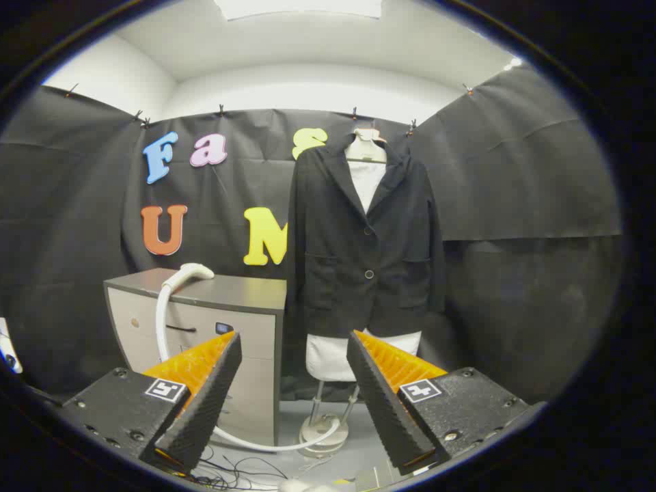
distance from the grey drawer cabinet seen at (229, 305) to the surface at (320, 102) is roughly 133 cm
The actual distance between the surface at (287, 158) and the surface at (167, 122) is close to 91 cm.
The estimated depth of the grey drawer cabinet seen at (229, 305) from the camera is 40 cm.
